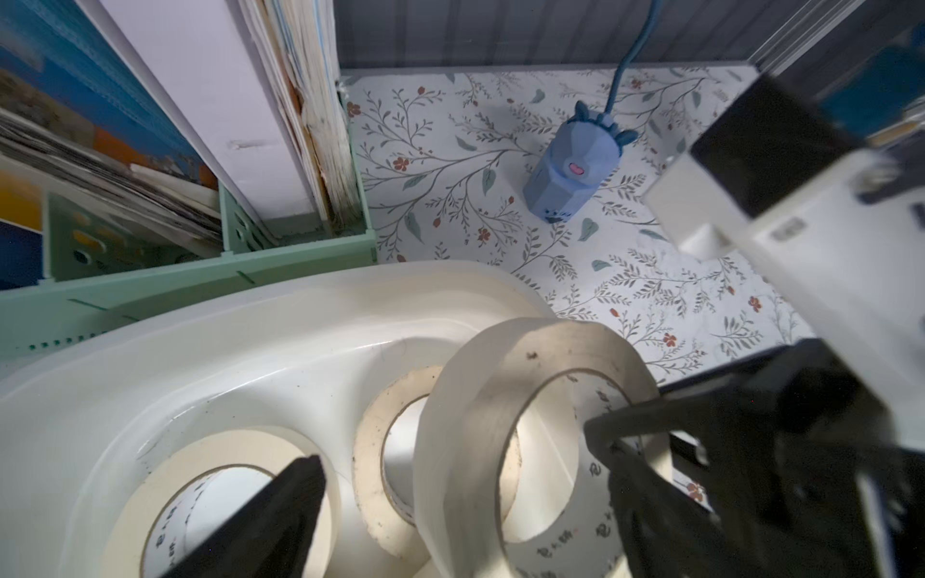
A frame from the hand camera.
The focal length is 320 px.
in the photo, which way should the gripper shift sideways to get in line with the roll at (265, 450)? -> left
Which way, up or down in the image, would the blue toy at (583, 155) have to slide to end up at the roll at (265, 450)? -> down
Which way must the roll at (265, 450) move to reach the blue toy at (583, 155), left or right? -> right
